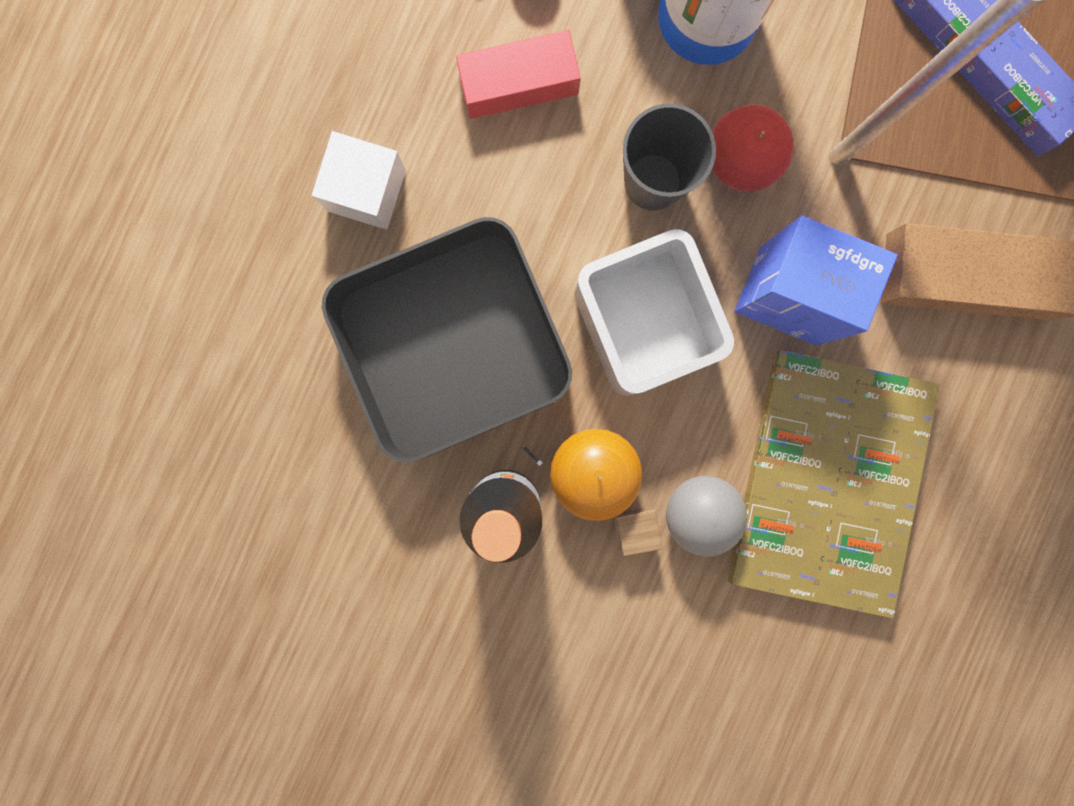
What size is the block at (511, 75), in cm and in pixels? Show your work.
Real size ≈ 9.8 cm
Edge pixels: (463, 87), (576, 61)
Apparent size = √((576 - 463)² + (87 - 61)²) = 116 px
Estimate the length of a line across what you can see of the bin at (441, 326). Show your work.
Real size ≈ 16.9 cm
Edge pixels: (408, 248), (485, 431)
Apparent size = √((485 - 408)² + (431 - 248)²) = 199 px
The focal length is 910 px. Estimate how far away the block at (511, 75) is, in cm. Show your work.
Distance = focal length · real size / apparent size = 910 · 9.8 / 116 = 76.9 cm
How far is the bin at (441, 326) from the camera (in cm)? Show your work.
Distance = focal length · real size / apparent size = 910 · 16.9 / 199 = 77.3 cm
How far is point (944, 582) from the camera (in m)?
0.798
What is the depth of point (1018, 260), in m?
0.760
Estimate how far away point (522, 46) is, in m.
0.767
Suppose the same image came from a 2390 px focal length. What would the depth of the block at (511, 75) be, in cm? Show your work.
Distance = focal length · real size / apparent size = 2390 · 9.8 / 116 = 201.9 cm
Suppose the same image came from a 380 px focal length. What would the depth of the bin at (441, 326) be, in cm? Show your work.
Distance = focal length · real size / apparent size = 380 · 16.9 / 199 = 32.3 cm
